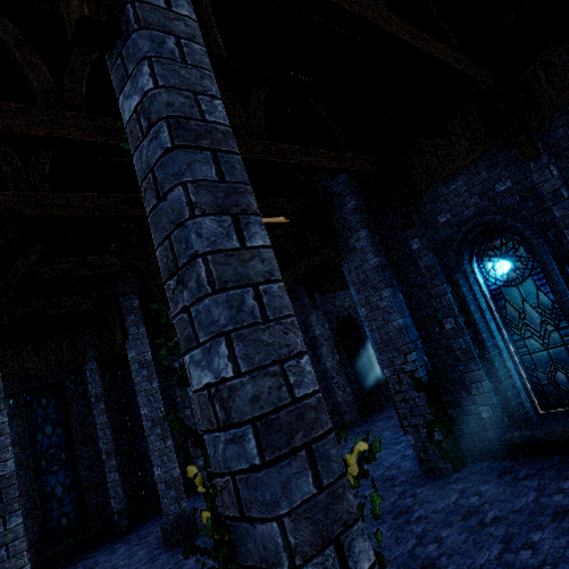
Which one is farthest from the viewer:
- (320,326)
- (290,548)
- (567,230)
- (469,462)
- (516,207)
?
(320,326)

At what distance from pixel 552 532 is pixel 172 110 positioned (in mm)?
7023

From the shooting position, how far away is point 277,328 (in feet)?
7.08

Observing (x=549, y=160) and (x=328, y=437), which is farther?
(x=549, y=160)

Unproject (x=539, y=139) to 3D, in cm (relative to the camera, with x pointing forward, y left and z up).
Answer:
(731, -478, 272)

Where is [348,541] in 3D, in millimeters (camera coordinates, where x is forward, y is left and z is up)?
(1996, -295, -1135)

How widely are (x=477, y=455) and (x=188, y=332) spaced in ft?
30.1

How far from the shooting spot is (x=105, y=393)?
16.9 meters

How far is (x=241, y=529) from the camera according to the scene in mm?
2047

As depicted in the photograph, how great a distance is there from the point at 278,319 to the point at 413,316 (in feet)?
27.7

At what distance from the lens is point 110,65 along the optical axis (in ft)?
8.53

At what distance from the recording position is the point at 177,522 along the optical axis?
12062mm

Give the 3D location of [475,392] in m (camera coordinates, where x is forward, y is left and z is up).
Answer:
(9.02, -4.12, -2.29)

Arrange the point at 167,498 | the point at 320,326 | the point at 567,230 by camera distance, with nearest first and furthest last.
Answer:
the point at 567,230 < the point at 167,498 < the point at 320,326

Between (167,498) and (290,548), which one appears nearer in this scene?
(290,548)

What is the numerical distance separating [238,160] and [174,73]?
0.60 meters

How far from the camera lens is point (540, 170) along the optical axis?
7.36 metres

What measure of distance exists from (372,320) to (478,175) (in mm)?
4174

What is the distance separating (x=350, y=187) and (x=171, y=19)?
834 cm

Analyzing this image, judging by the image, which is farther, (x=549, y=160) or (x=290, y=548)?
(x=549, y=160)

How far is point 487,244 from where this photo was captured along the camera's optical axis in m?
8.77

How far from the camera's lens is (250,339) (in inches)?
80.5

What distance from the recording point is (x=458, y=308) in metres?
9.10
